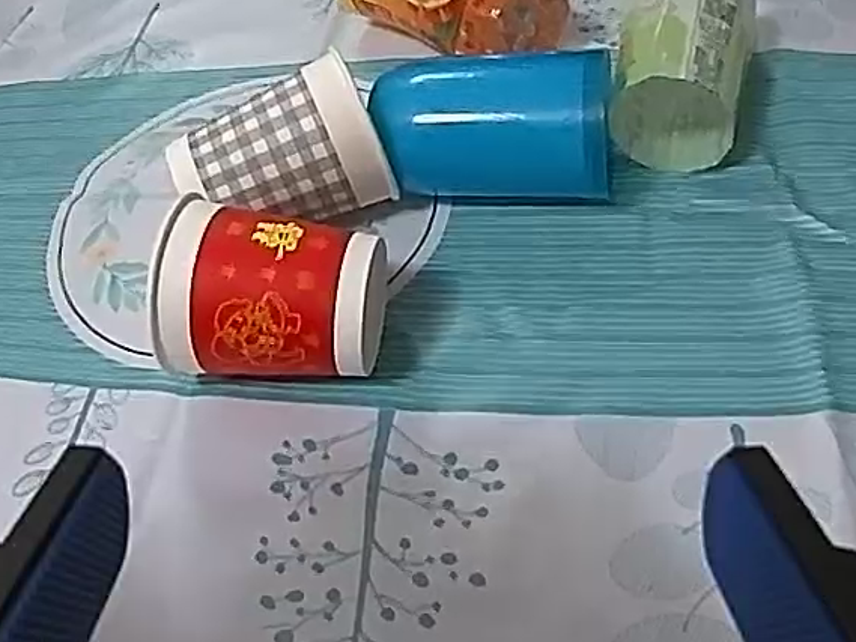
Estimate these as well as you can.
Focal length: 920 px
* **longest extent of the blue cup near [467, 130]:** 0.095 m.
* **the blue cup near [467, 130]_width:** 0.060 m.
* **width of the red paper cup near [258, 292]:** 0.059 m.
